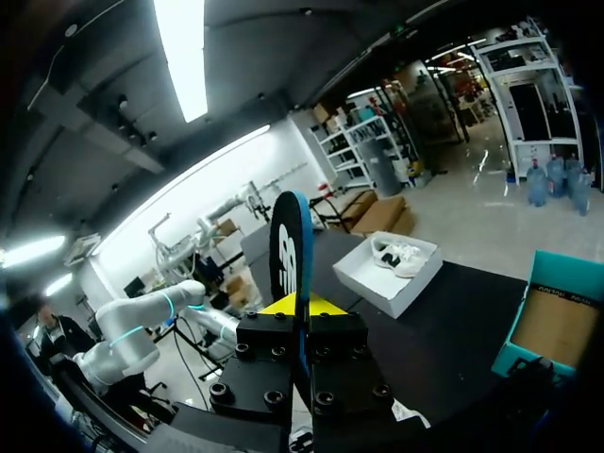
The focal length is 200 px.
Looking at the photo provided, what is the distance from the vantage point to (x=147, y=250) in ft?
13.003

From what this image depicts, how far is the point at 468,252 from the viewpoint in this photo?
1384 millimetres

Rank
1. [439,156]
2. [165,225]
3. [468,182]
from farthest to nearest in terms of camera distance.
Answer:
[165,225] > [439,156] > [468,182]

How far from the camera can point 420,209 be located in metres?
2.524

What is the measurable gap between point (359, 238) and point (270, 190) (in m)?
3.654

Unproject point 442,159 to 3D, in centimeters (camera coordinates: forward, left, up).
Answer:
(355.7, -312.4, 143.0)

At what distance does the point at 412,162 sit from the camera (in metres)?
3.082

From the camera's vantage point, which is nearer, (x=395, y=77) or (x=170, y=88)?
(x=170, y=88)

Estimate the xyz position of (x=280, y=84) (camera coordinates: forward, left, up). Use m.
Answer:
(4.232, 0.590, 3.544)

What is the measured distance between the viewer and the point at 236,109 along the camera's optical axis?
14.181ft

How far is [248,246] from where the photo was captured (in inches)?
92.58

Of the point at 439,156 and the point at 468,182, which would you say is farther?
the point at 439,156

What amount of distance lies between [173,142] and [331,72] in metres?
3.983

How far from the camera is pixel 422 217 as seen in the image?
2.333 metres

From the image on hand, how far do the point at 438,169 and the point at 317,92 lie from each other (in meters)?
3.399

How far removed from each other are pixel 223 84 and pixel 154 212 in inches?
135.13

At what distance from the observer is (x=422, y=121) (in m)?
4.415

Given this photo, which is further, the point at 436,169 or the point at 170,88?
the point at 436,169

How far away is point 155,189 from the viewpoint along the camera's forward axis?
392.3cm

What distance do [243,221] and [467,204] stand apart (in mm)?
4473

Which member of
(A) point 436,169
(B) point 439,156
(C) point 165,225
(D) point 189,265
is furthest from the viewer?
(C) point 165,225

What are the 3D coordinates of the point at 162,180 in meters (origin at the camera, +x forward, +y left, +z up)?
(3.982, 3.488, 1.032)

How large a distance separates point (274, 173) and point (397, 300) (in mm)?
4750
